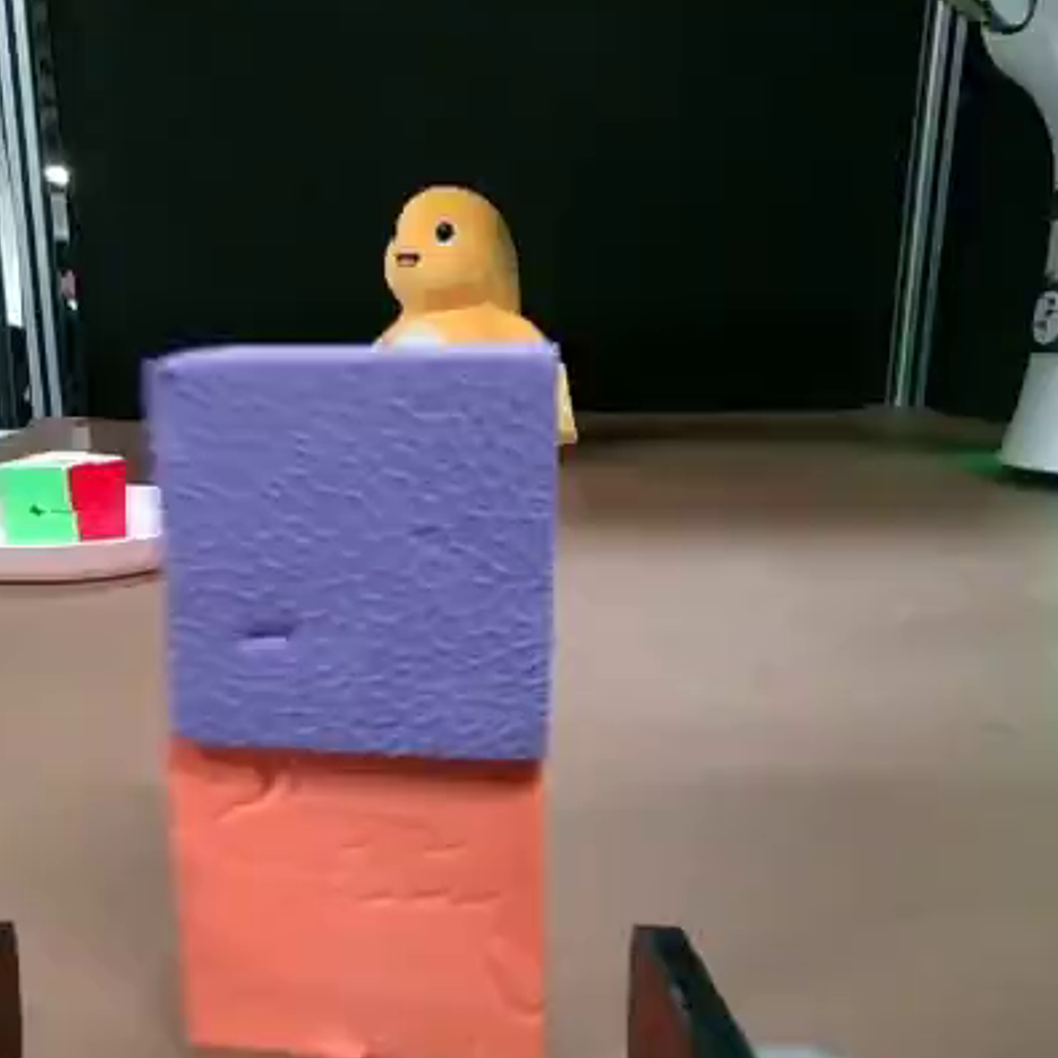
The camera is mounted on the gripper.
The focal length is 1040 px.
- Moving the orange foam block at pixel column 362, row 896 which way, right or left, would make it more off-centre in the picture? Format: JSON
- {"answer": "left"}
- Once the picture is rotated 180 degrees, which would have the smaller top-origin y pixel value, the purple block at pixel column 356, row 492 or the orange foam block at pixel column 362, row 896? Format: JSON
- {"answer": "the orange foam block"}
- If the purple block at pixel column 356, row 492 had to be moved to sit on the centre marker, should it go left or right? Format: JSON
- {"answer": "right"}
